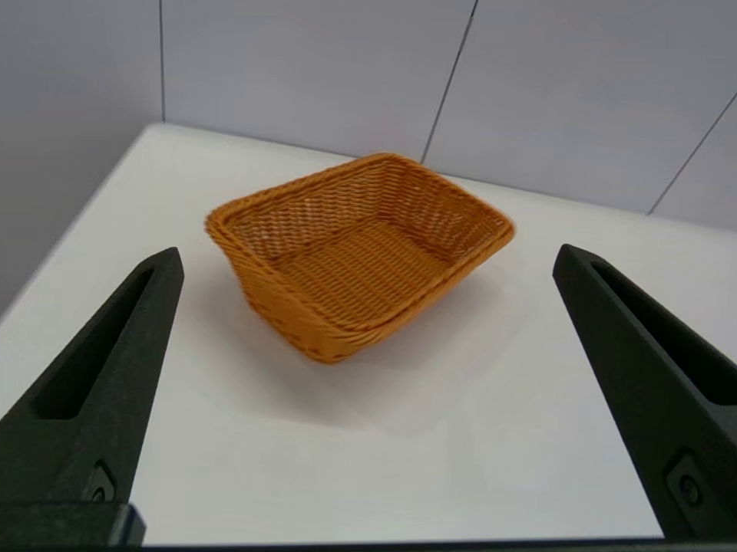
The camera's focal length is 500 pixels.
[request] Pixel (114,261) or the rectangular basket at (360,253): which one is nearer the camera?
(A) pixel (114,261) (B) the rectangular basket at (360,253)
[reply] A
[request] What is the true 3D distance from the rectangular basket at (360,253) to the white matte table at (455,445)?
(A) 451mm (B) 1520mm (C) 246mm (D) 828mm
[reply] C
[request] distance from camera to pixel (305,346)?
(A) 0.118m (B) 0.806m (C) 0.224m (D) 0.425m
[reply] D
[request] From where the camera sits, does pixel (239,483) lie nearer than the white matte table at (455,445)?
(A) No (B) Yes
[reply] B
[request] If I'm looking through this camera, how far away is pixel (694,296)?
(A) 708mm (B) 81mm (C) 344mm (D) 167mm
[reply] A
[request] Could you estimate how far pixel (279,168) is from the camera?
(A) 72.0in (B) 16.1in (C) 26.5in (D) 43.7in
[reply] C
